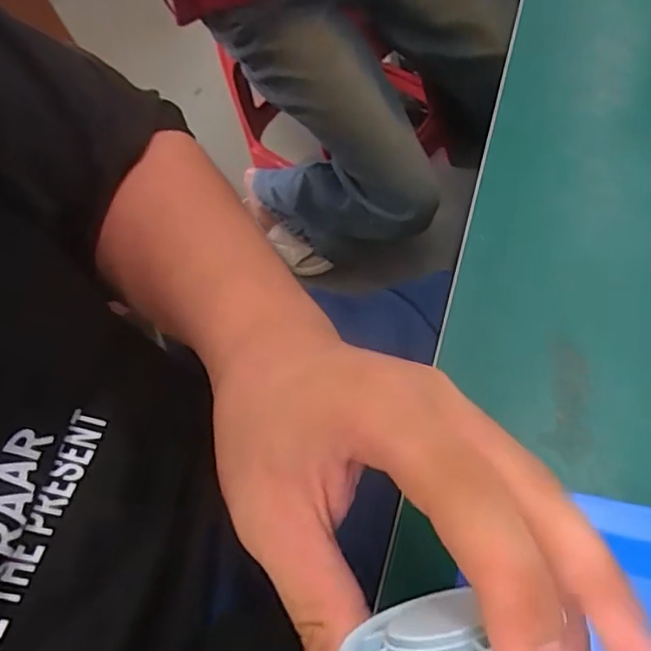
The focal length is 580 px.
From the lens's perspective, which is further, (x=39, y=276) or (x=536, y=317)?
(x=536, y=317)

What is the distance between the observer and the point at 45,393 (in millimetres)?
298

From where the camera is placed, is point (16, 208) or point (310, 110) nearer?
point (16, 208)

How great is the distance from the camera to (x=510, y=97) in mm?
408

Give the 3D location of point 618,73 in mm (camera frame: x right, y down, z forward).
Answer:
(204, -176, 362)

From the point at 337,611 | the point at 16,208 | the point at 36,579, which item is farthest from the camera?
the point at 36,579

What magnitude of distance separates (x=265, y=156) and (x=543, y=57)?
31.96 inches

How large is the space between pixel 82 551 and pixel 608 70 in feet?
1.383

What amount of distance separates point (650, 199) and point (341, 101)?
0.539 metres

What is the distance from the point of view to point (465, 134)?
49.98 inches

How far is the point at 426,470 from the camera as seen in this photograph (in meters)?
0.139

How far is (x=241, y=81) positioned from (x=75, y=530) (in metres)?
0.987

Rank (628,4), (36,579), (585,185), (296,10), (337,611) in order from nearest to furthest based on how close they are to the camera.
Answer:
(337,611)
(36,579)
(585,185)
(628,4)
(296,10)

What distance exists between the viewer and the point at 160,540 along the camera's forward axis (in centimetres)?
31.9

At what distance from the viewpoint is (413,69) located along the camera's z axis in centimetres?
115.4

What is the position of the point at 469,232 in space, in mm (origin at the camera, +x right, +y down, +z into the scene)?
(95, -61, 362)

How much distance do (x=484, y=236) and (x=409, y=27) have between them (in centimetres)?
60.8

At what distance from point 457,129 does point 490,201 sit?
0.986 meters

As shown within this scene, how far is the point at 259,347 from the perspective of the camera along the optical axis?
222 millimetres

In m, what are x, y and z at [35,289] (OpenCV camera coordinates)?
(-0.121, -0.017, 0.277)

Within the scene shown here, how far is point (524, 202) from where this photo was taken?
0.356 meters

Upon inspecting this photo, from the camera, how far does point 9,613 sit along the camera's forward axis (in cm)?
28.8
